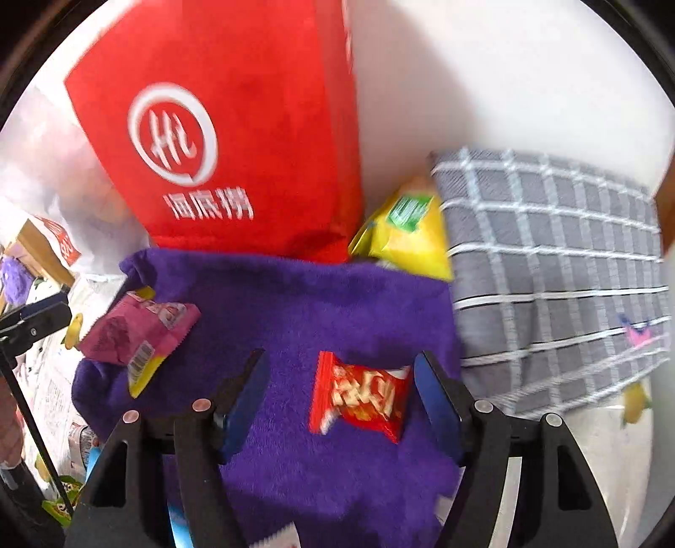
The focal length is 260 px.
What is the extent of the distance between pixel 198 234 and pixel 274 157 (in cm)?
12.3

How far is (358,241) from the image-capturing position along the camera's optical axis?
215mm

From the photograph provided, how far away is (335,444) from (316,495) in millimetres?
41

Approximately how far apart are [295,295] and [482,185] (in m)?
0.182

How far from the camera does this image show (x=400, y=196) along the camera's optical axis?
0.218 meters

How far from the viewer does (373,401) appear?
14.9cm

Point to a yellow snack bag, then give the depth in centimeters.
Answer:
(405, 236), 19.9 centimeters

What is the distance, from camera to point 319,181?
154 millimetres

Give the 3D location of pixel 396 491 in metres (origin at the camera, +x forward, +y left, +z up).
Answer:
(0.127, -0.034, -0.132)

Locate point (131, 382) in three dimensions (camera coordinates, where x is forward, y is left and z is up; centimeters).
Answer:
(14.5, 16.9, -7.6)

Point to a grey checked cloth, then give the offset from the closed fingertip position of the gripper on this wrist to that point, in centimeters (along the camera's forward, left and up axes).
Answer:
(557, 274), offset (3.2, -17.6, 4.7)

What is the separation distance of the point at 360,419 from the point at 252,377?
8.7cm

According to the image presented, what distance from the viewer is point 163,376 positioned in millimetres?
185

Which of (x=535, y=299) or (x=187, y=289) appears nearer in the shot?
(x=535, y=299)

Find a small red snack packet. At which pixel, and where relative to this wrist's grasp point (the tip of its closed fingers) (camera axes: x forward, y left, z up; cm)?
(363, 401), offset (2.0, -1.1, -3.4)

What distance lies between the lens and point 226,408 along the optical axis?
2.78 inches

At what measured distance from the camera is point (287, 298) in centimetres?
21.8

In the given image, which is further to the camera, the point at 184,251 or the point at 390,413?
the point at 184,251

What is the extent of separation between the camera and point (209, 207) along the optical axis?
18.0 cm
